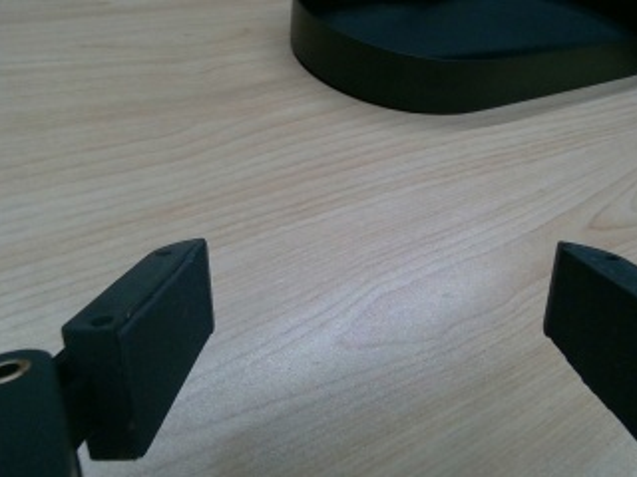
pixel [263, 223] depth:
6.7 inches
pixel [134, 219]-to-tray wall located at [472, 80] depth gap:
2.2 inches
pixel [588, 430] camera range:
5.0 inches
pixel [273, 263]/pixel [337, 384] closer to camera:
Pixel [337, 384]
measured distance pixel [273, 263] to the tray wall located at [472, 80]:
5.9 inches
Euclidean pixel [399, 271]–pixel [263, 223]:
2.2 inches
